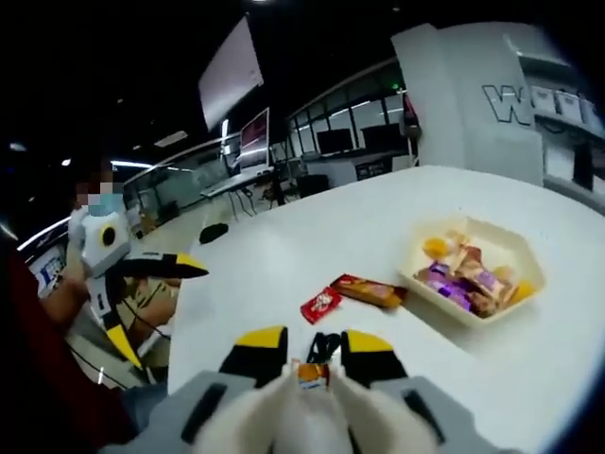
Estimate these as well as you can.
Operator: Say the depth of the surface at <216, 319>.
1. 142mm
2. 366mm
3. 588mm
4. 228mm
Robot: 4
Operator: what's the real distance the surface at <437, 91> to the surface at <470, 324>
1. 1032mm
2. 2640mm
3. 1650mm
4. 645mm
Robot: 2
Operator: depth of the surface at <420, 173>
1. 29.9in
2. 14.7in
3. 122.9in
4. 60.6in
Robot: 1
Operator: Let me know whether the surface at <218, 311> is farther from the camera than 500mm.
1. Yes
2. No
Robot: 2
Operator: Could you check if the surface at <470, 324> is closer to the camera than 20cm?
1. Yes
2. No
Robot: 1
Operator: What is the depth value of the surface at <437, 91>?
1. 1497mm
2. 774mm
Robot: 1
